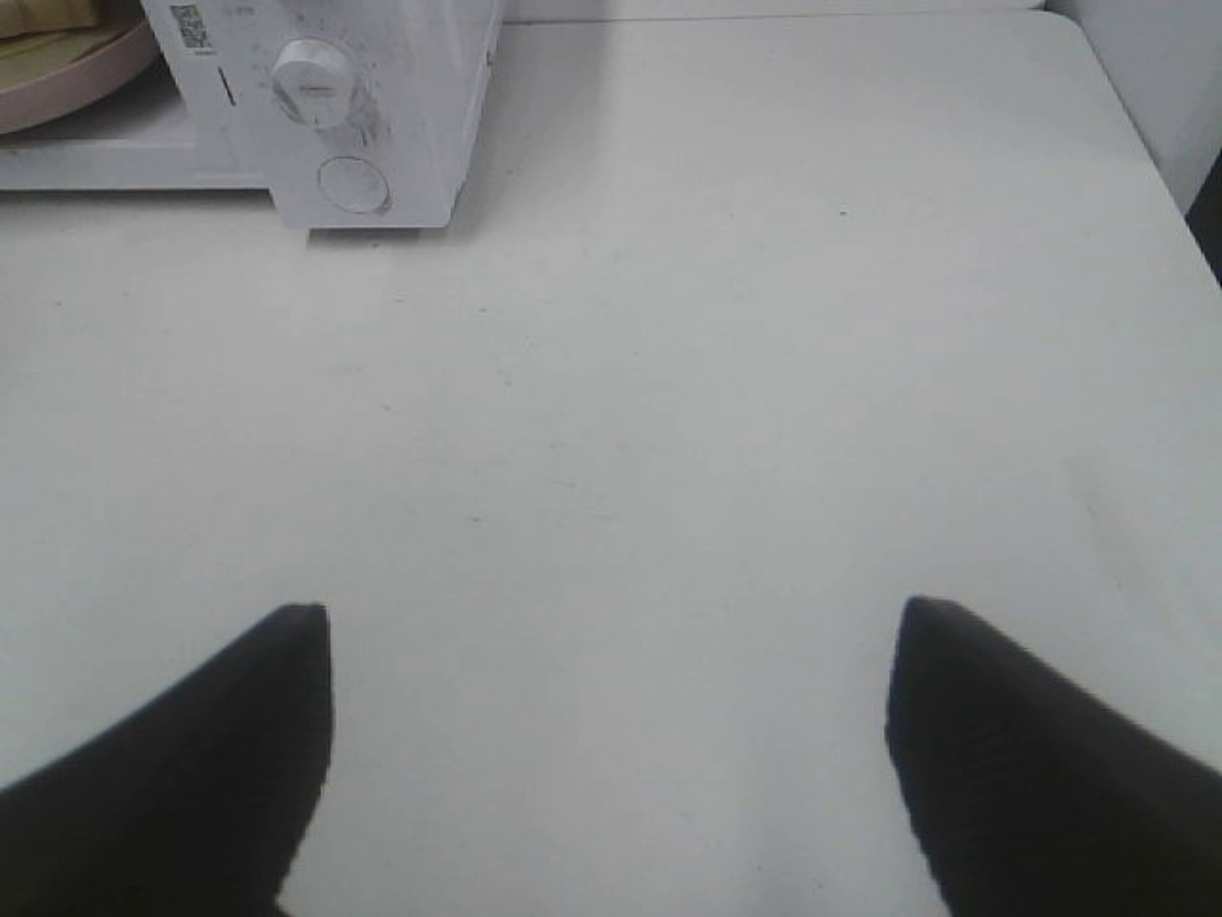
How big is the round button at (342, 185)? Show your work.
Real span: about 3.5 cm
Edge pixels: (319, 185), (386, 185)
Apparent span = 386 - 319 = 67 px
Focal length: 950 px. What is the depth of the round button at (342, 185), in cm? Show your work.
Distance from the camera = focal length * real span / apparent span = 950 * 3.5 / 67 = 49.6 cm
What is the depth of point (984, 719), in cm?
9.6
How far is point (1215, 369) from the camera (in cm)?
45.9
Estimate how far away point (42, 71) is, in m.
0.498
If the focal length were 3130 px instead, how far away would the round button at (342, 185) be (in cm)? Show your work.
Distance from the camera = focal length * real span / apparent span = 3130 * 3.5 / 67 = 163.5 cm
